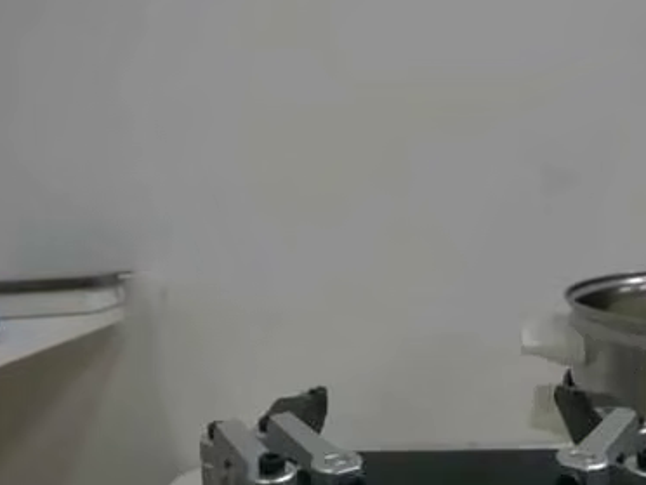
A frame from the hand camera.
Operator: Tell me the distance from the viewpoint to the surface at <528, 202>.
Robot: 65.3 cm.
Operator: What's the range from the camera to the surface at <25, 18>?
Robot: 72.6 cm.
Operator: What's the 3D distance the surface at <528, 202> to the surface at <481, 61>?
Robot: 17.2 cm.
